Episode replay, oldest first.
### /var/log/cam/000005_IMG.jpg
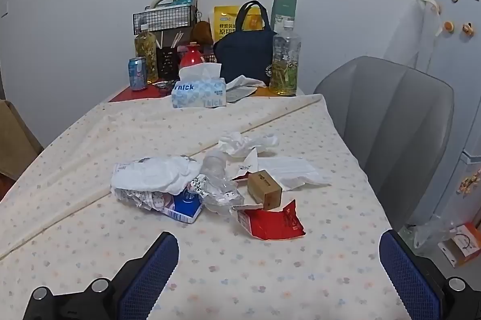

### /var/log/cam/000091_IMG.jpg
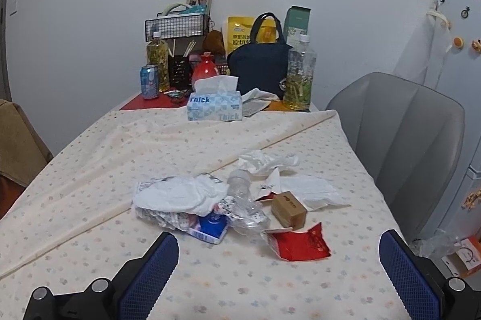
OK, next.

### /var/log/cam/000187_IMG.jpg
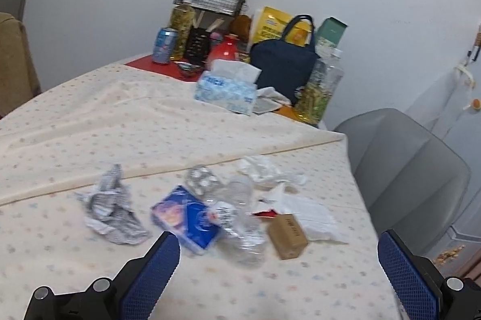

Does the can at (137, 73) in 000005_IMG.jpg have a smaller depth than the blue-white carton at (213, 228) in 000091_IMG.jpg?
nope
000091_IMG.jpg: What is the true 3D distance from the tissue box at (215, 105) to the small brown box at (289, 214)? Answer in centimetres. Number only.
38
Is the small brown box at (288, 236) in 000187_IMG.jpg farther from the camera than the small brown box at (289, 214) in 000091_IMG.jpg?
nope
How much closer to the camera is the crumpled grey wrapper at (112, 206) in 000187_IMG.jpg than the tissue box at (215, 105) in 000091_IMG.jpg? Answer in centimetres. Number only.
39
